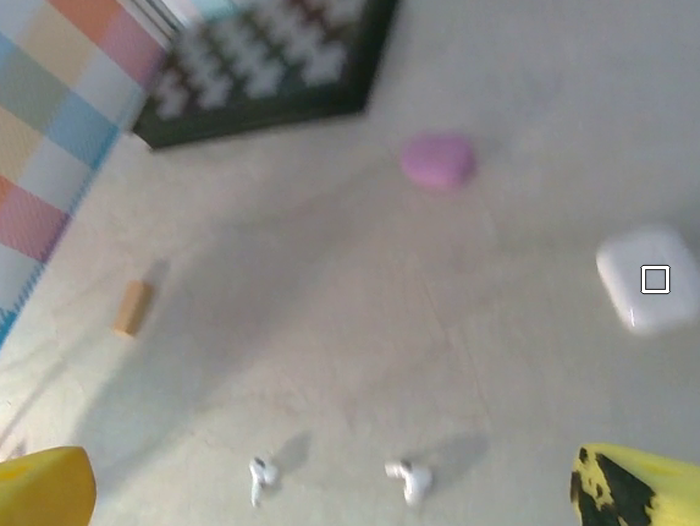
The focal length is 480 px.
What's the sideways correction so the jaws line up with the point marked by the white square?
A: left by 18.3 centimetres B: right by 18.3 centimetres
B: right by 18.3 centimetres
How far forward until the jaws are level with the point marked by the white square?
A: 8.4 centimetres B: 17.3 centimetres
B: 17.3 centimetres
